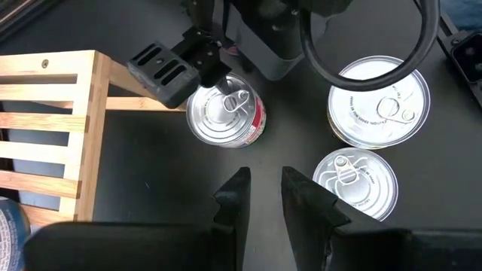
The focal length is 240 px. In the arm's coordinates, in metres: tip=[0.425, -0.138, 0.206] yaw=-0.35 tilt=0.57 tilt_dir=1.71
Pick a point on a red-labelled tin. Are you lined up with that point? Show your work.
Red-labelled tin: pixel (225, 114)
Spot straight below the gripper: (300, 176)
Offset right in the image ≈ -0.077 m
Offset up in the image ≈ 0.072 m
Image right, in the arm's axes = (cos(yaw), sin(yaw)) = (cos(-0.35), sin(-0.35)) = (0.939, -0.343)
Image up, in the arm's axes = (-sin(yaw), cos(yaw)) = (0.343, 0.939)
Move = offset right × image right + offset up × image up = -0.077 × (0.939, -0.343) + 0.072 × (0.343, 0.939) = (-0.048, 0.094) m
New position = tip + move = (0.425, -0.138) + (-0.048, 0.094) = (0.377, -0.044) m
Length of the move = √((-0.048)² + 0.094²) = 0.106 m
Lined up (within 0.02 m)? 0.106 ≥ 0.02, so no
